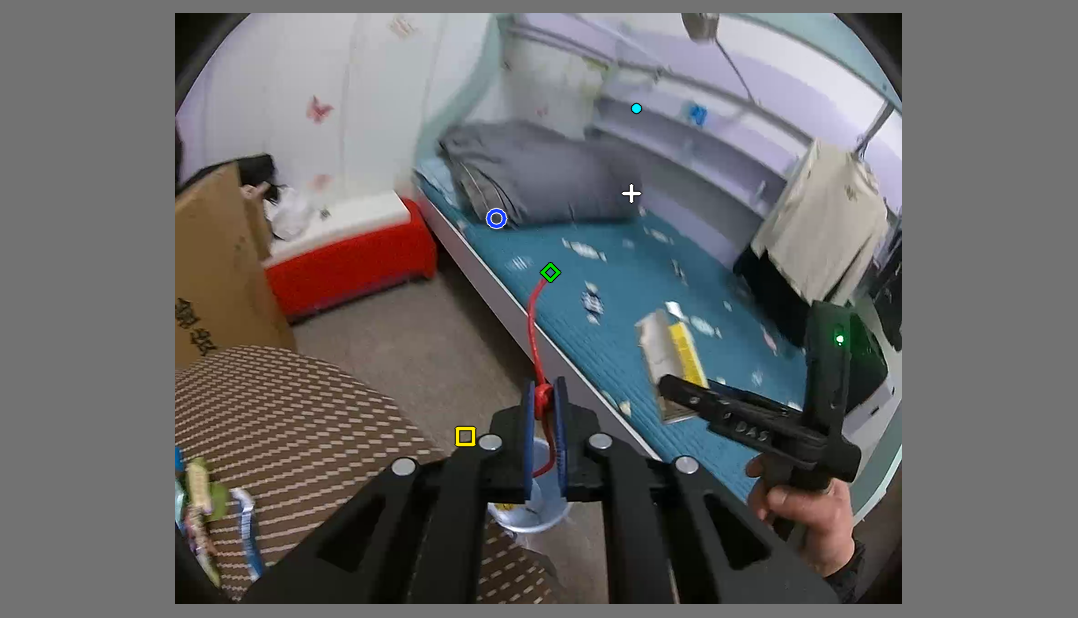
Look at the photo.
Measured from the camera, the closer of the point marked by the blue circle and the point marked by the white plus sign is the point marked by the blue circle.
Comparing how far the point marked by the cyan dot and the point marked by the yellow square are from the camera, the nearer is the point marked by the yellow square.
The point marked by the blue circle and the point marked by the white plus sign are 70.8 centimeters apart.
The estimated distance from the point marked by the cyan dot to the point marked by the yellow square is 195.3 centimeters.
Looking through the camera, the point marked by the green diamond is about 87.4 centimeters away.
